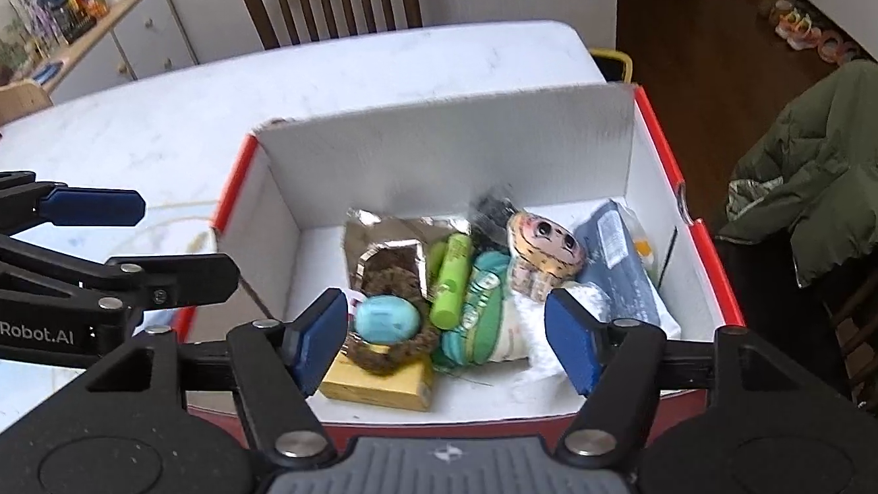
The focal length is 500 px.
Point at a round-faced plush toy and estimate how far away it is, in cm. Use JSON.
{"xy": [548, 257], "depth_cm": 28.9}
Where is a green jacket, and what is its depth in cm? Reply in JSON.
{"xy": [863, 165], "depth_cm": 44.2}
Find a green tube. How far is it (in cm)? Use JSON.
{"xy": [449, 295], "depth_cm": 28.9}
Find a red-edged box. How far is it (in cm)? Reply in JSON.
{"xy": [570, 150], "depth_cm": 35.0}
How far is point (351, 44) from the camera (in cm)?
64.1
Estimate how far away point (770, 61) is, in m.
1.718
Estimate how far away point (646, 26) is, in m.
2.008
